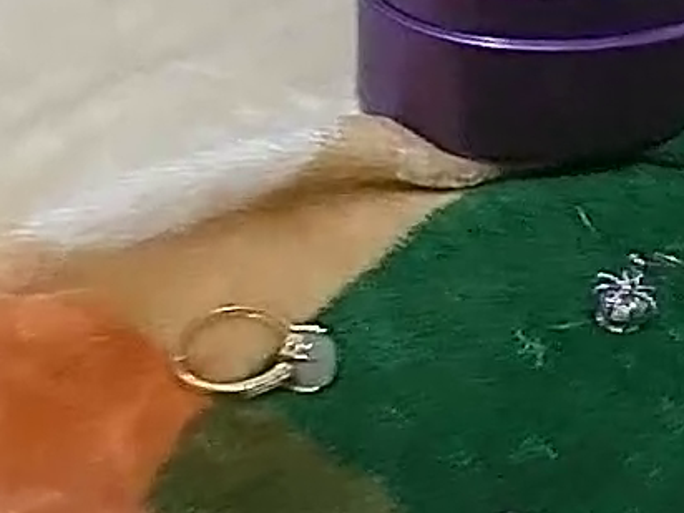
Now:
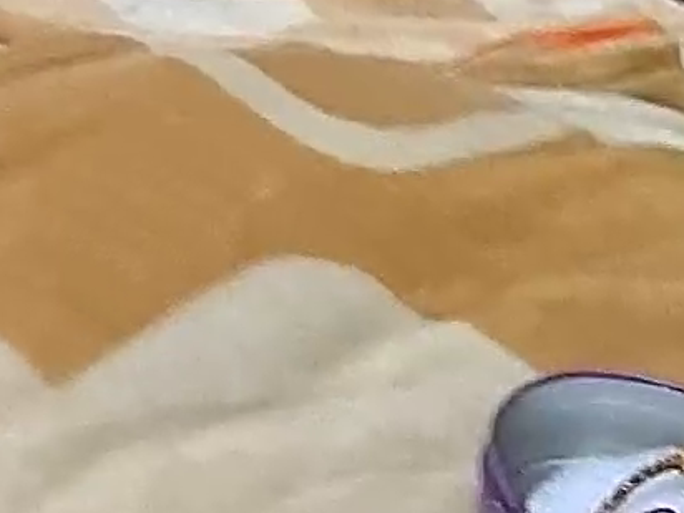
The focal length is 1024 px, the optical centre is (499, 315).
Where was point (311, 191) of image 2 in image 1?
out of view
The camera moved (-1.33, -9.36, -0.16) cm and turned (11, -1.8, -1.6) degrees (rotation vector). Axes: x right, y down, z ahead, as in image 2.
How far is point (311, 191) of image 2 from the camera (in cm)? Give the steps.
Match in image 1: out of view, so can't triangulate
Depth by eye ~ 30.7 cm
